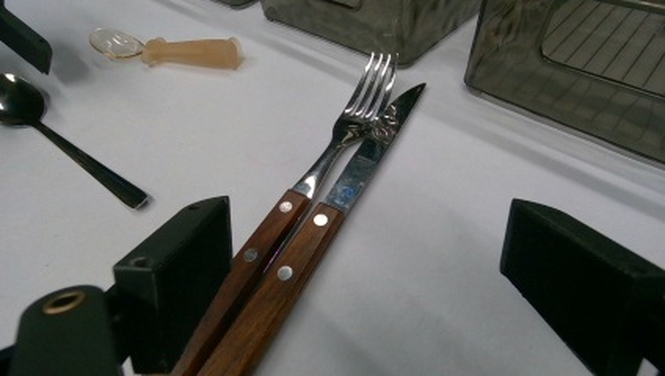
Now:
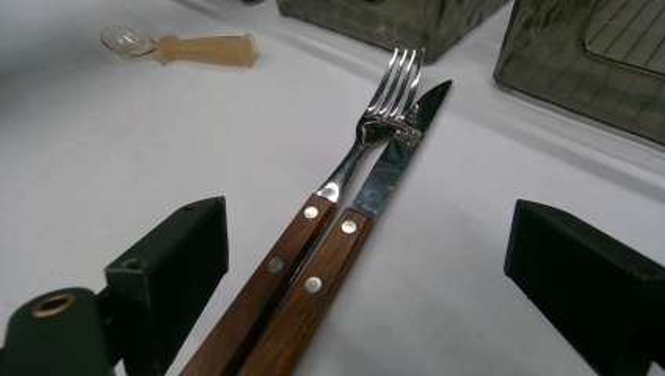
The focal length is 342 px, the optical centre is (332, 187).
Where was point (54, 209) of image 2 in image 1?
[40, 204]
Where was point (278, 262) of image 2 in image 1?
[253, 252]
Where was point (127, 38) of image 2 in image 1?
[116, 40]
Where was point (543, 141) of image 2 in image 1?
[507, 141]
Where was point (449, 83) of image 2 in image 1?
[422, 86]
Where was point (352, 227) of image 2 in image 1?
[323, 220]
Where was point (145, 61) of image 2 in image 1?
[132, 64]
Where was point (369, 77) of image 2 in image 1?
[348, 80]
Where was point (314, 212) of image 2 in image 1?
[289, 206]
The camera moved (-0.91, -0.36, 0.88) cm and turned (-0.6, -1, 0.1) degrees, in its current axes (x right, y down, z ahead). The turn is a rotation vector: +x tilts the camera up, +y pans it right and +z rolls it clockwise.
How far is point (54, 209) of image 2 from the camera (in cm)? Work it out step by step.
Same point in image 1: (40, 204)
Lens distortion: small
Without the rotation = (40, 204) rotated by (0.6, 1, -0.1) degrees = (50, 201)
Disparity in y = 201 - 209 = -8 px, too small to triangulate
Estimated depth ≈ 17.8 cm
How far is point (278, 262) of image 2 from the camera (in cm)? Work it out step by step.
Same point in image 1: (253, 252)
Lens distortion: small
Without the rotation = (253, 252) rotated by (0.6, 1, -0.1) degrees = (260, 248)
Disparity in x = 260 - 278 = -18 px
Pixels from centre = 260 - 332 = -72 px
Depth = (focal length * move right - pixels from centre * move ahead) / disparity = (342 * (-0.91) - (-72) * 0.88) / (-18) = (-311.22 - (-63.36)) / (-18) = -247.86 / (-18) = 13.8 cm
